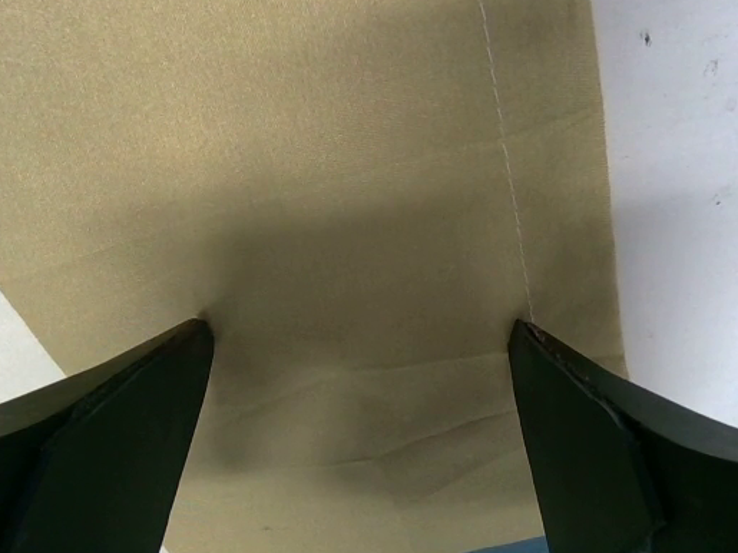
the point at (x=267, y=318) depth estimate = 14.8 centimetres
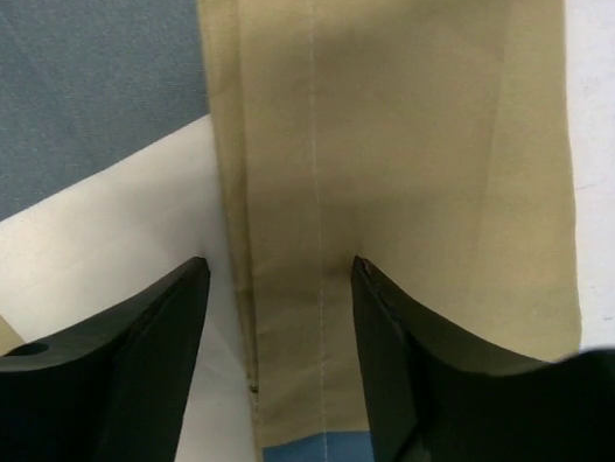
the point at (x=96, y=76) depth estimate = 12.4 centimetres
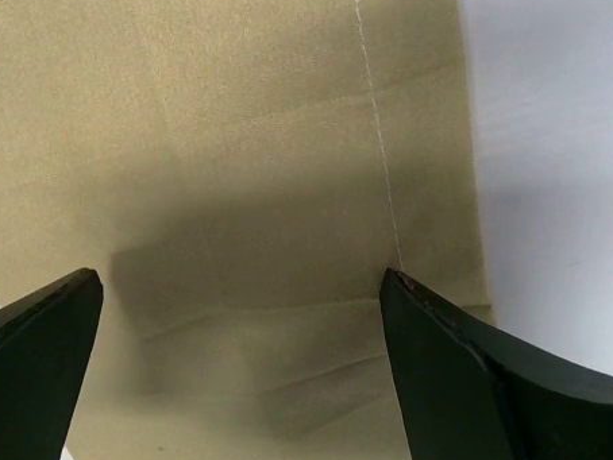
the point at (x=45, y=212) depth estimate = 14.9 centimetres
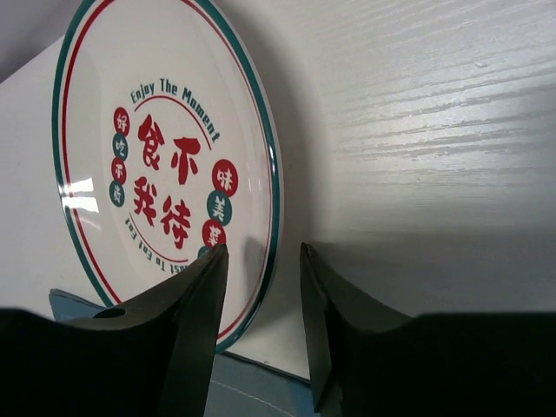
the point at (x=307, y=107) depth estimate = 13.8 centimetres
